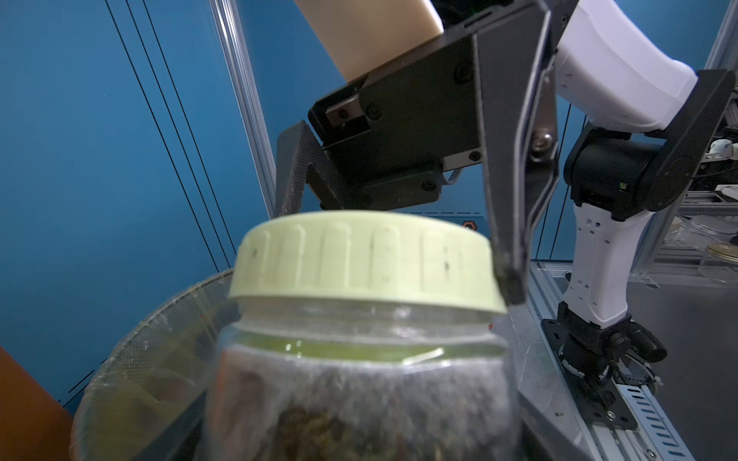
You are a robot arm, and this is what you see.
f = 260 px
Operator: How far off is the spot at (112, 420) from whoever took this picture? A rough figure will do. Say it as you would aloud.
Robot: nine inches
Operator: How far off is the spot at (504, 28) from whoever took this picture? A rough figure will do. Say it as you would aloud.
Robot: three inches
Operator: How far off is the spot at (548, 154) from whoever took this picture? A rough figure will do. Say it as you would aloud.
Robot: four inches
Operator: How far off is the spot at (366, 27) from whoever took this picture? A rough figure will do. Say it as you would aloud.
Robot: four inches
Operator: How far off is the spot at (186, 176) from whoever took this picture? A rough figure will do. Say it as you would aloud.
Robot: twenty-two inches
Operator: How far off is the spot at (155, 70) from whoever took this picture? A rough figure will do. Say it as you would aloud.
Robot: twenty inches
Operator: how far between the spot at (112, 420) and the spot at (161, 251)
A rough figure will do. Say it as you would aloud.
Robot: fourteen inches
